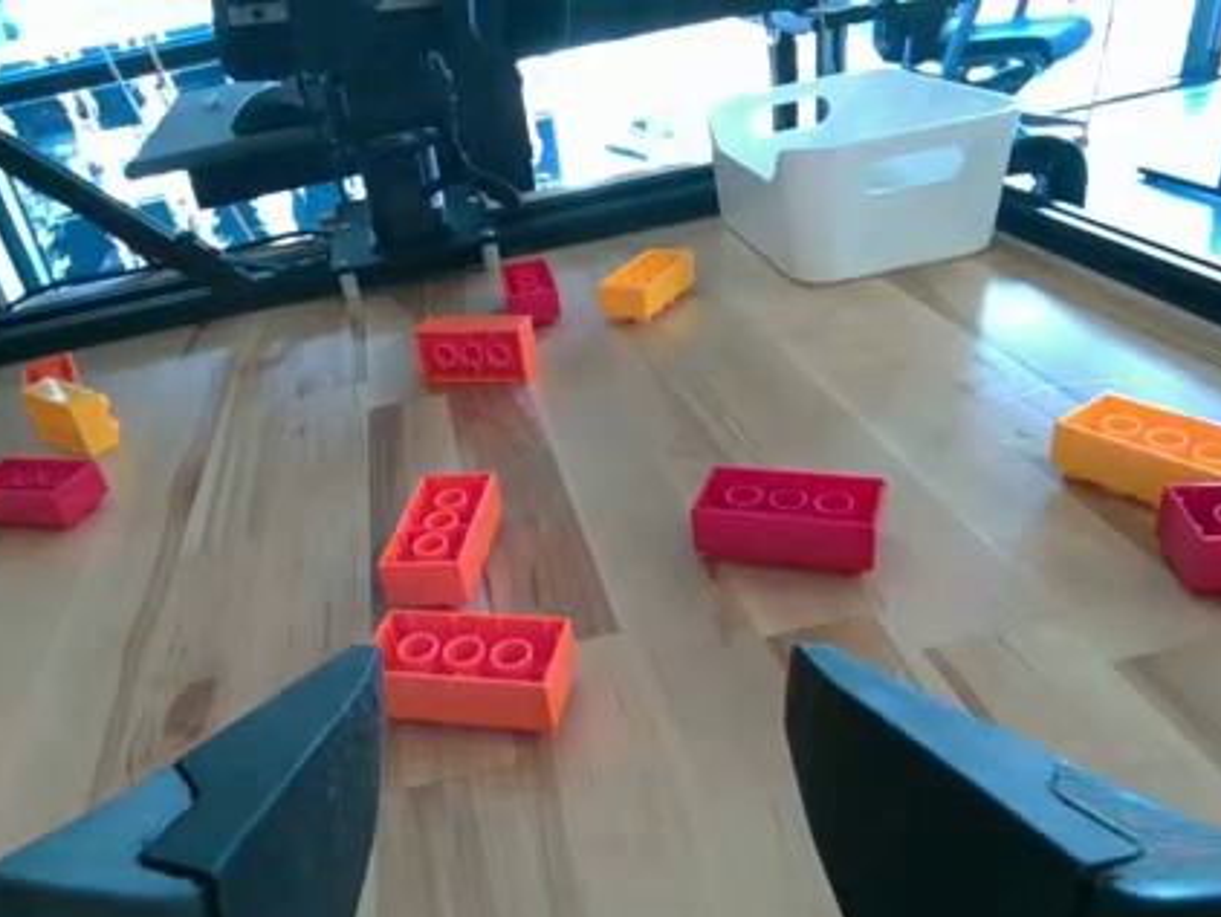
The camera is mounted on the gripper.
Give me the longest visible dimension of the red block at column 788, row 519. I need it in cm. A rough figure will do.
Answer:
6cm.
